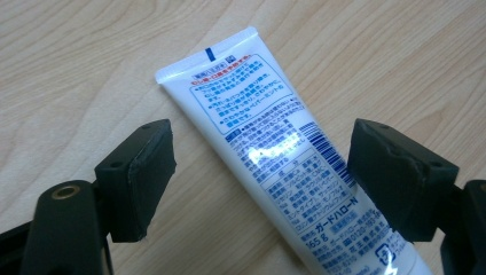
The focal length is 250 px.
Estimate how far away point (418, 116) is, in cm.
15.1
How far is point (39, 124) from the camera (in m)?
0.120
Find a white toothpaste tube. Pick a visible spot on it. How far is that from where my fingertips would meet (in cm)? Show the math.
Where the fingertips would meet: at (264, 154), depth ~ 11.4 cm
White toothpaste tube: at (229, 88), depth ~ 12.5 cm
Forward = object depth - fingertip depth = 12.5 - 11.4 = 1.1 cm
Right of the fingertips ~ -1.6 cm
Down from the fingertips ~ -3.2 cm
Distance = sqrt(forward**2 + right**2 + down**2) = sqrt(1.1**2 + (-1.6)**2 + (-3.2)**2) = 3.7 cm
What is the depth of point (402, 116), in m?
0.149
